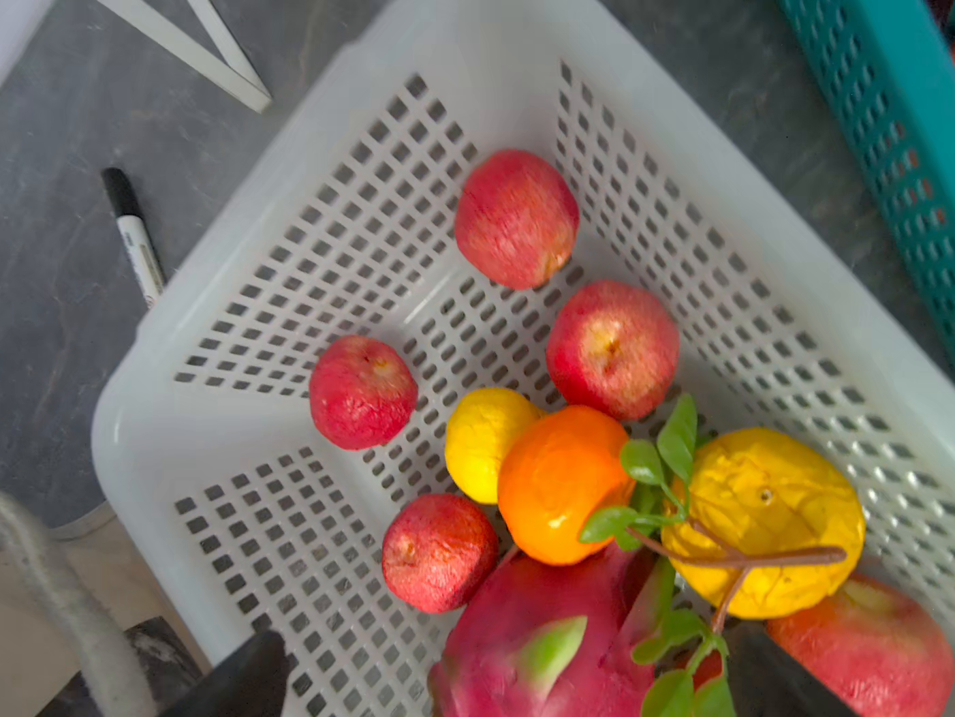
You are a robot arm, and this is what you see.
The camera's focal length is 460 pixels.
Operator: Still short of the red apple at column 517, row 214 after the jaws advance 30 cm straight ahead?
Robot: no
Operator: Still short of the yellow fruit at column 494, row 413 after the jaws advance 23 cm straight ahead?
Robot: no
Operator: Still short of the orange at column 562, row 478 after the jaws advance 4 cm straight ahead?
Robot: yes
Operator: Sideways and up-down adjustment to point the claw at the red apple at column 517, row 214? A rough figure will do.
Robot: 1 cm right; 6 cm up
